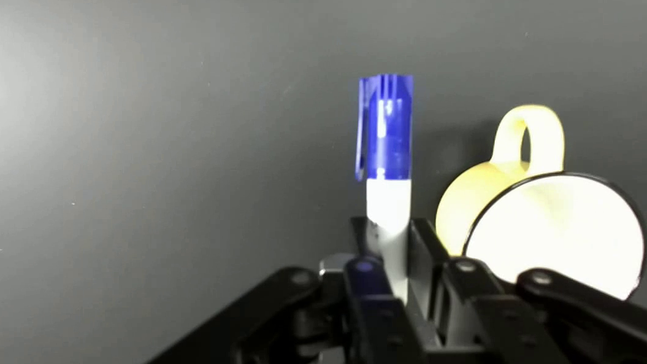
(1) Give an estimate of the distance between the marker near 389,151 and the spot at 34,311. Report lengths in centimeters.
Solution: about 33 centimeters
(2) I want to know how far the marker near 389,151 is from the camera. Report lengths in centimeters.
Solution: about 16 centimeters
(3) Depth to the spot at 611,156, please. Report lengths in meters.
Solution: about 0.32 meters
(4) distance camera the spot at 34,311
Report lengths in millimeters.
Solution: about 344 millimeters
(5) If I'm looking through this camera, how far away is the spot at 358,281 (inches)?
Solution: about 5 inches
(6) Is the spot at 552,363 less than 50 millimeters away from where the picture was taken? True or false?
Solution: false
